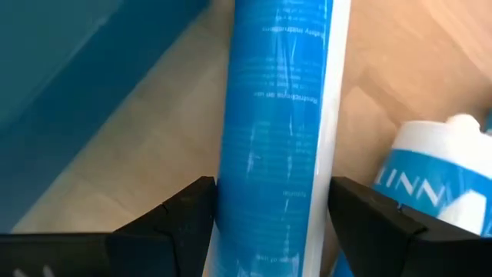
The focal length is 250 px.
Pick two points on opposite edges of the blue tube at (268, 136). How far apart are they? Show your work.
Real span: about 4.3 cm
Edges: (223, 132), (334, 144)
Apparent span = sqrt((334 - 223)^2 + (144 - 132)^2) = 112 px
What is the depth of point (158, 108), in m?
0.122
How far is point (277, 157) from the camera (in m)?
0.087
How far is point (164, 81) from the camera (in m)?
0.120
